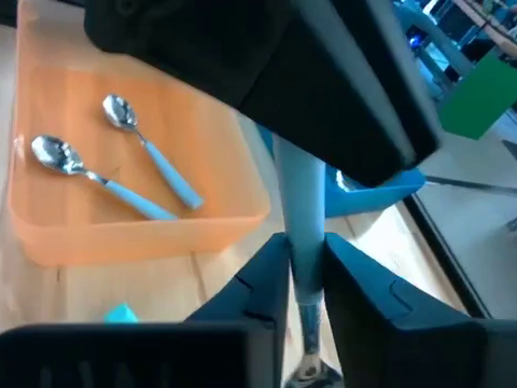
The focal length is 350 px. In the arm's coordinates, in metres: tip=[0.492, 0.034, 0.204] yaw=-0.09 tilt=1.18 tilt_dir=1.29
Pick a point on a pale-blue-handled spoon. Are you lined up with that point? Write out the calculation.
Pale-blue-handled spoon: pixel (301, 199)
Spot straight below the gripper: (314, 253)
Error right in the image ≈ -0.013 m
Error up in the image ≈ 0.003 m
Image right, in the arm's axes = (cos(yaw), sin(yaw)) = (cos(-0.09), sin(-0.09)) = (0.996, -0.090)
Image up, in the arm's axes = (-sin(yaw), cos(yaw)) = (0.090, 0.996)
Move = error right × image right + error up × image up = -0.013 × (0.996, -0.090) + 0.003 × (0.090, 0.996) = (-0.013, 0.004) m
New position = tip + move = (0.492, 0.034) + (-0.013, 0.004) = (0.479, 0.038) m
Distance to move = √((-0.013)² + 0.004²) = 0.014 m
Lined up (within 0.02 m)? 0.014 < 0.02, so yes
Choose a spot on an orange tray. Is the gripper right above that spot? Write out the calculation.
Orange tray: pixel (136, 233)
Spot straight below the gripper: (314, 253)
Error right in the image ≈ -0.060 m
Error up in the image ≈ 0.094 m
Image right, in the arm's axes = (cos(yaw), sin(yaw)) = (cos(-0.09), sin(-0.09)) = (0.996, -0.090)
Image up, in the arm's axes = (-sin(yaw), cos(yaw)) = (0.090, 0.996)
Move = error right × image right + error up × image up = -0.060 × (0.996, -0.090) + 0.094 × (0.090, 0.996) = (-0.051, 0.099) m
New position = tip + move = (0.492, 0.034) + (-0.051, 0.099) = (0.441, 0.133) m
Distance to move = √((-0.051)² + 0.099²) = 0.111 m
Lined up (within 0.02 m)? 0.111 ≥ 0.02, so no
